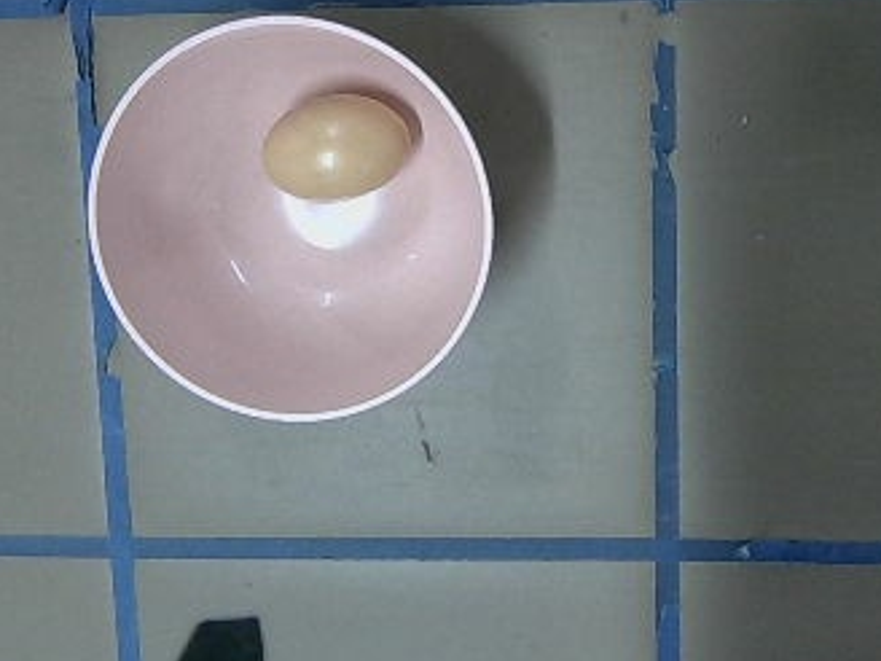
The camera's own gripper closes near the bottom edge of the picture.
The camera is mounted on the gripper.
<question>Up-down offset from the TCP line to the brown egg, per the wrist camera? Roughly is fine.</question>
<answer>0.04 m up.</answer>
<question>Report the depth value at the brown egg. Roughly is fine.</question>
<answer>Approximately 0.48 m.</answer>
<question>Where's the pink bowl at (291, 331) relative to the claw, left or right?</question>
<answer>Left.</answer>
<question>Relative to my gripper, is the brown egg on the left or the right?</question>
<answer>Left.</answer>
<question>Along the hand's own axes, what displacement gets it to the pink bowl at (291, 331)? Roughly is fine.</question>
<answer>0.11 m left, 0.03 m down, 0.34 m forward.</answer>
